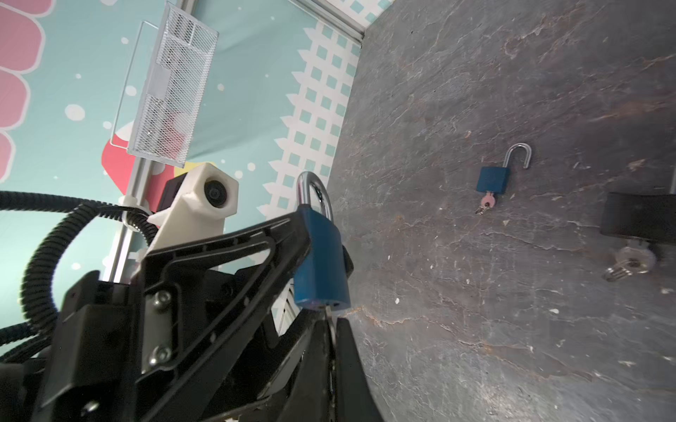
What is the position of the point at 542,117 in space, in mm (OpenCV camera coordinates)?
(198, -74, 222)

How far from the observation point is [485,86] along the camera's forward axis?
28.2cm

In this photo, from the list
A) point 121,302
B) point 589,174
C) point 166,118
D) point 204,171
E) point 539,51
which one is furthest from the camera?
point 166,118

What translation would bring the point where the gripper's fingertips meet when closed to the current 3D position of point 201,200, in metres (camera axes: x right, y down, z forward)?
(-0.085, -0.052, 0.062)

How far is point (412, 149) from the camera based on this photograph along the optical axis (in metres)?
0.37

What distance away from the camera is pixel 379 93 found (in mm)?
504

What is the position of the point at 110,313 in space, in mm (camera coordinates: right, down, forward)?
(-89, 42, 95)

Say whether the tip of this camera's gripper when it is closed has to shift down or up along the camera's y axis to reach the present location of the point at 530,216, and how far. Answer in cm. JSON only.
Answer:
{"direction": "up", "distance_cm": 3.8}

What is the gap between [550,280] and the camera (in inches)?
7.50

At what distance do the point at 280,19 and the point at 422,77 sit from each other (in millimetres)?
459

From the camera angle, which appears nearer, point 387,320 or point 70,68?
point 387,320

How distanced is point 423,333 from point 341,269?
239 mm

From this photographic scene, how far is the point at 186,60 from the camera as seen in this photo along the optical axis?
0.44 metres

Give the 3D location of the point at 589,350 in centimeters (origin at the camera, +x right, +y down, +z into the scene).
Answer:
(17.9, 9.7, 16.4)

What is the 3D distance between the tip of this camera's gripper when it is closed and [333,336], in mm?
10

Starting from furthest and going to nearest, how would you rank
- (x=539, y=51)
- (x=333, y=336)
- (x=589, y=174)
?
1. (x=539, y=51)
2. (x=589, y=174)
3. (x=333, y=336)

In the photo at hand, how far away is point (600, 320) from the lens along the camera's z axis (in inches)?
6.41

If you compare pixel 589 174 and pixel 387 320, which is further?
pixel 387 320

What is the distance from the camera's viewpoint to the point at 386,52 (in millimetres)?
517

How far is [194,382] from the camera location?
0.08 m

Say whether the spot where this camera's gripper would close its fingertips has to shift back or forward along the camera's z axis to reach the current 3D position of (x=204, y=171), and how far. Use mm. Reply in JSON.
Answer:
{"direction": "forward", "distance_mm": 68}

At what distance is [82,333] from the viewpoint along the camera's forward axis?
85 millimetres

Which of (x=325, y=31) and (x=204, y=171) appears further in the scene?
(x=325, y=31)

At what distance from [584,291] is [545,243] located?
1.53 inches

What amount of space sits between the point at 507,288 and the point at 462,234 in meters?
0.07

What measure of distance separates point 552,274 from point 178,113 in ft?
1.86

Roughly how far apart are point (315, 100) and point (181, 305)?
0.67 m
